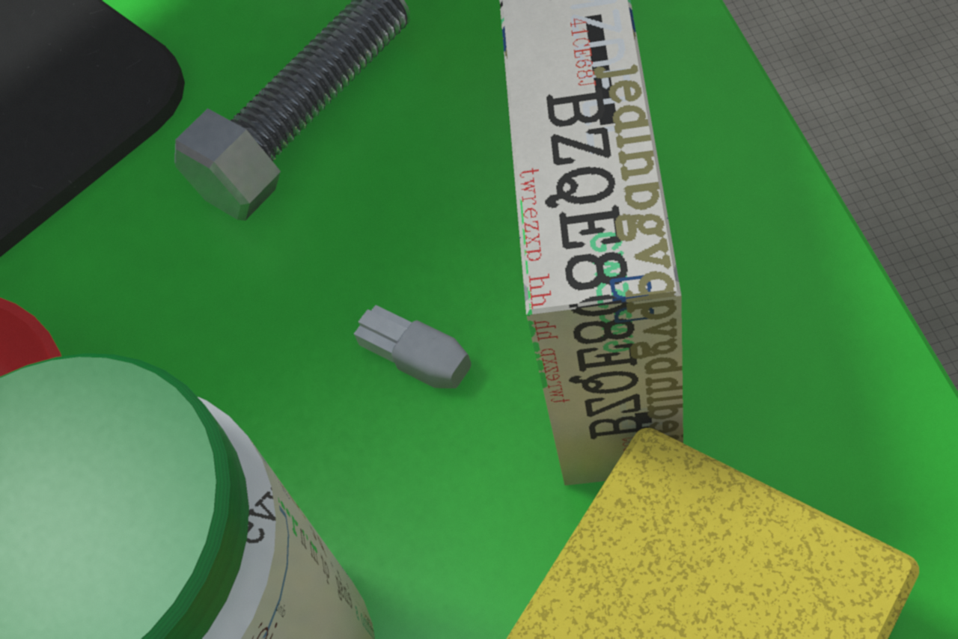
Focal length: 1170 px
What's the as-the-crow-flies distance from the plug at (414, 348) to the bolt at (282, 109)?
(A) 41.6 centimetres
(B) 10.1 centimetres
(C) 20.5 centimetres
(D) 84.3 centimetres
B

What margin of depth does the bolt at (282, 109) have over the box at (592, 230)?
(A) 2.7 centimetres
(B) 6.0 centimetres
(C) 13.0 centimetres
C

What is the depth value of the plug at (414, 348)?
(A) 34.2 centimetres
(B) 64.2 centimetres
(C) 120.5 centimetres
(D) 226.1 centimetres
A

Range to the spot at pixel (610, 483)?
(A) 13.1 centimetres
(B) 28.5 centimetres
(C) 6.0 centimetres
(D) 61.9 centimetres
B

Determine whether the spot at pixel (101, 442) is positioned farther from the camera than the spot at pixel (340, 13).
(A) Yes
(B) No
B

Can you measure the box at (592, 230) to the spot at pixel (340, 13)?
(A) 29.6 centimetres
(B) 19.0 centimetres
B

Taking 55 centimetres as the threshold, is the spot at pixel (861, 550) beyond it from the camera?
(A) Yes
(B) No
B

